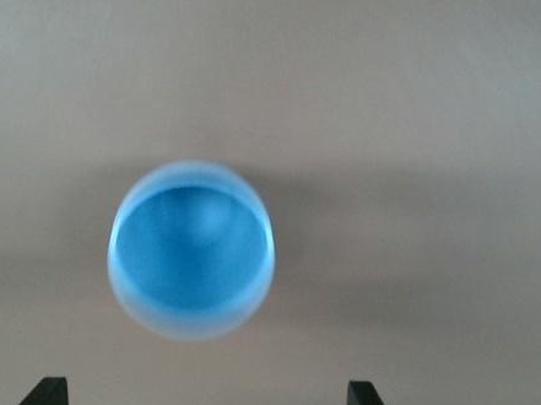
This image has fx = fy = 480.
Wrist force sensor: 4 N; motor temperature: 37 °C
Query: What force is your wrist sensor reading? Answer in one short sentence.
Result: My wrist force sensor reads 4 N.
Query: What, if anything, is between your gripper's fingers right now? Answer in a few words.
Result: Nothing, the gripper is empty
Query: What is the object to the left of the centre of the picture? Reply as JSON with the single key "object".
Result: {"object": "cup"}
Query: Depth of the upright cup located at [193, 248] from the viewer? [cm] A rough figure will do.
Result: 32
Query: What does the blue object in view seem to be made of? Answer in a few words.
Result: Probably plastic
